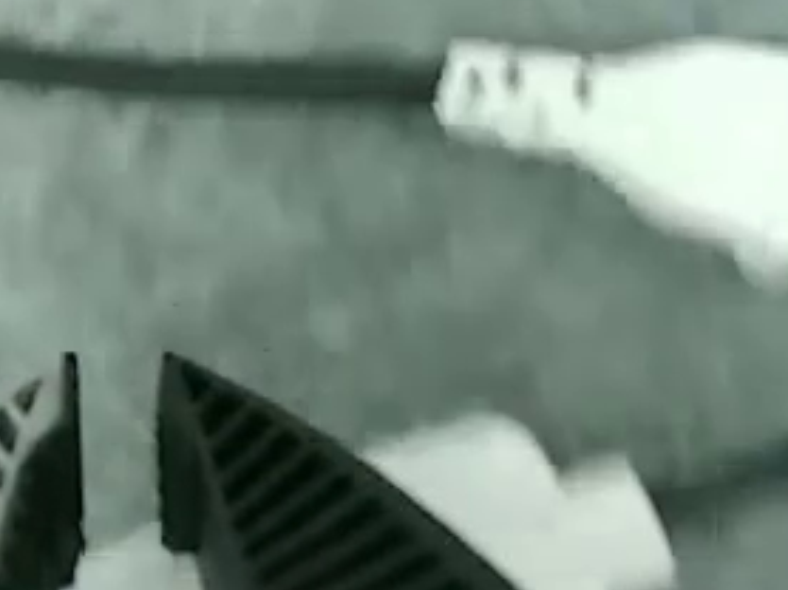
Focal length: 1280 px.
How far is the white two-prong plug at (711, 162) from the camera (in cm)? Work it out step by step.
Actual size ≈ 2.1 cm
Endpoints: (709, 40), (714, 244)
Apparent size = sqrt((714 - 709)^2 + (244 - 40)^2) = 204 px
Distance = focal length * actual size / apparent size = 1280 * 2.1 / 204 = 13.2 cm
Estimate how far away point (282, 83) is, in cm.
15.0
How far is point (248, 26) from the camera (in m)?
0.152
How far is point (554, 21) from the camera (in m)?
0.146
